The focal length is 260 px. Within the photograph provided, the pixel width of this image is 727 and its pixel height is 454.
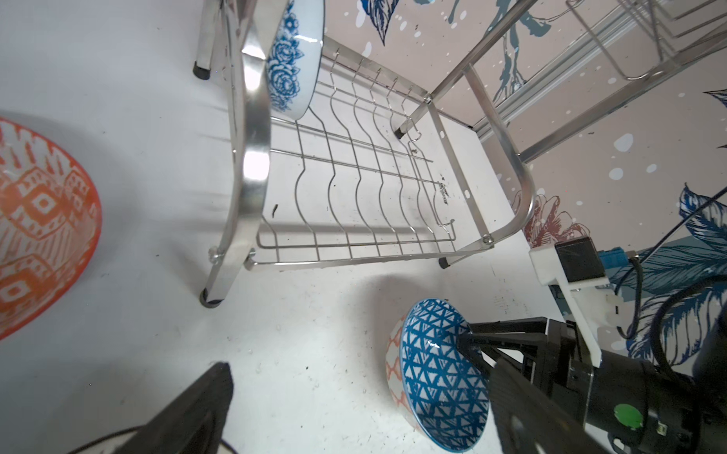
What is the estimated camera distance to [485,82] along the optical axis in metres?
0.664

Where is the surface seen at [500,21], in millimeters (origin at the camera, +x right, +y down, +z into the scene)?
(172, -242, 331)

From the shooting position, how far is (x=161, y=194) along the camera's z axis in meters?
0.212

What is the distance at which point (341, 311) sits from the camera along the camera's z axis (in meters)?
0.268

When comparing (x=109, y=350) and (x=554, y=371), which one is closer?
(x=109, y=350)

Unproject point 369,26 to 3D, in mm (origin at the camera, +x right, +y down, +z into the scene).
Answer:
(10, -337, 468)

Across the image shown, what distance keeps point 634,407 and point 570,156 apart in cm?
60.9

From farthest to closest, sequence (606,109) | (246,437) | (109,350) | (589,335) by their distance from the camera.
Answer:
(606,109) > (589,335) > (246,437) > (109,350)

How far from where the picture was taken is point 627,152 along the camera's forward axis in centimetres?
56.4

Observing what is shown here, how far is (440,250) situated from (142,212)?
0.362 metres

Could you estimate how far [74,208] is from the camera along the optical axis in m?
0.149

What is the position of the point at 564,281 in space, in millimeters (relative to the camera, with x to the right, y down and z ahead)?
(162, 41, 218)

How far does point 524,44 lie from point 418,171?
410mm

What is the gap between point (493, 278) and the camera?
47.9 cm

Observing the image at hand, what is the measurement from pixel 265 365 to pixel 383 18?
20.88 inches

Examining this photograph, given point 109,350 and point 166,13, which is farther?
point 166,13

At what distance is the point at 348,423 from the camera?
22.9 centimetres

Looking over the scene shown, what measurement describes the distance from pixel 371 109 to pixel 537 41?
445 millimetres

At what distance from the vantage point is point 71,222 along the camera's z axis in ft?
0.502

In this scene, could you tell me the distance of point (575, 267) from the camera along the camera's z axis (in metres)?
0.215

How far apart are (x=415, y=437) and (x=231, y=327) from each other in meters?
0.202

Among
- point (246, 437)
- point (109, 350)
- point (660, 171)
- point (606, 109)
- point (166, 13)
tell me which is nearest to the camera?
point (109, 350)

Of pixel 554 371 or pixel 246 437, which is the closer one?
pixel 246 437
